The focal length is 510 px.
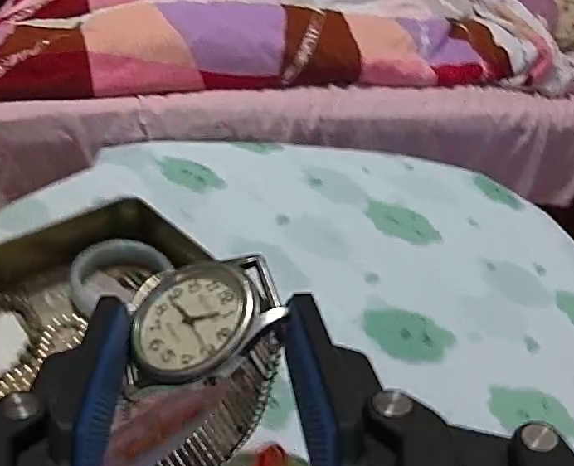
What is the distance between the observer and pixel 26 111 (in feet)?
2.623

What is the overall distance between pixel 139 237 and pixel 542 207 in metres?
1.342

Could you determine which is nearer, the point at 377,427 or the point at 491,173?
the point at 377,427

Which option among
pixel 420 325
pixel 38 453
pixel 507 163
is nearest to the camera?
pixel 38 453

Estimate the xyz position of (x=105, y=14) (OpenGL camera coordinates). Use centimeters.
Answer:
(-35.6, 44.0, -90.9)

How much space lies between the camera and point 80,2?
3.402 ft

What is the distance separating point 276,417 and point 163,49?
0.783m

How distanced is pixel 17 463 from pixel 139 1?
105.2cm

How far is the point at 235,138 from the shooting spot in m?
0.930

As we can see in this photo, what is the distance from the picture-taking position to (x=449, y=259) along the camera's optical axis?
1.296ft

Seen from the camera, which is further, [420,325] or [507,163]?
[507,163]

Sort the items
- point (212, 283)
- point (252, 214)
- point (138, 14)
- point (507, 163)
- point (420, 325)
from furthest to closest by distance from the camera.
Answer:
point (507, 163)
point (138, 14)
point (252, 214)
point (420, 325)
point (212, 283)

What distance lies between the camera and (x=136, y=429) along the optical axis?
22.1 centimetres

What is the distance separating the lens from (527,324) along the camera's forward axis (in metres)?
0.348

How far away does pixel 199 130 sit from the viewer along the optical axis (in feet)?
2.957

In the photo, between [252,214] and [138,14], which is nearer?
[252,214]

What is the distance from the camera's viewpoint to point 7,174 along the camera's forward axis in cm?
82.6

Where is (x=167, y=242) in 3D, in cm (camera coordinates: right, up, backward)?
(-8.0, -0.7, -33.8)

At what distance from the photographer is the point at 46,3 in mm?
1114

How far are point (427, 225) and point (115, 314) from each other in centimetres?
35.5

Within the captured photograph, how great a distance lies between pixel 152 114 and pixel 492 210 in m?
0.633

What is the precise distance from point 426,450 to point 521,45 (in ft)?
4.503

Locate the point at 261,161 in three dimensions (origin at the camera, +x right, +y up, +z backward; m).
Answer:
(-0.023, 0.067, -0.475)
